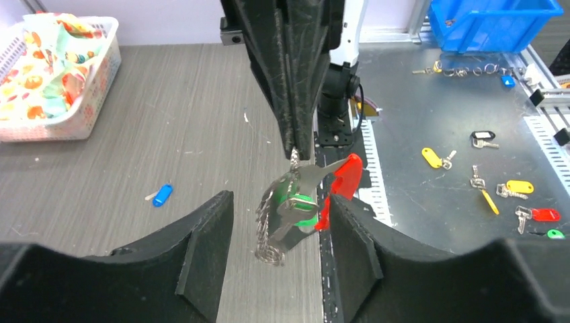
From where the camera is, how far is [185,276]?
0.08 meters

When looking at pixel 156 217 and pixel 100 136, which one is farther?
pixel 100 136

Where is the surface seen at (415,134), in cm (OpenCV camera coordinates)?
(27.8, -6.1, 61.8)

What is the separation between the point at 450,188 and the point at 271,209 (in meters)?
0.49

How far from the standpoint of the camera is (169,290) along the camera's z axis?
0.07 metres

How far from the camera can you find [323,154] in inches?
23.59

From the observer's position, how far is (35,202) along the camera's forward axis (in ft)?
1.84

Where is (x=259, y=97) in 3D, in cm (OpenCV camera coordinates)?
(-6.2, -15.9, 69.9)

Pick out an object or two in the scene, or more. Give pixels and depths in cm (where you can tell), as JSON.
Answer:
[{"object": "blue key", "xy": [161, 195], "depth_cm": 55.5}, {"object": "red tag", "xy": [344, 177]}, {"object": "green key", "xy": [296, 205], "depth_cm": 16.6}, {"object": "keyring", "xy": [264, 225]}, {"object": "basket", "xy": [68, 121], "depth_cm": 56.2}, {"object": "desk", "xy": [168, 108], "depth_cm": 68.8}]

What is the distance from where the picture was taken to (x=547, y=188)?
21.21 inches

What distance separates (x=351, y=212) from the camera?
0.11 metres

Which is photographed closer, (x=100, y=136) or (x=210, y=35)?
(x=100, y=136)

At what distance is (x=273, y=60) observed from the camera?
13.9 cm

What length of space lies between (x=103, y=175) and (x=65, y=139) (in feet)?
0.44

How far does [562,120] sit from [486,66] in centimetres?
20.3

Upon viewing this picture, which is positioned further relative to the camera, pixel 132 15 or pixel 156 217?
pixel 132 15

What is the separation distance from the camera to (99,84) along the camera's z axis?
0.65 metres

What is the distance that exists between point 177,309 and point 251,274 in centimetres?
42.7
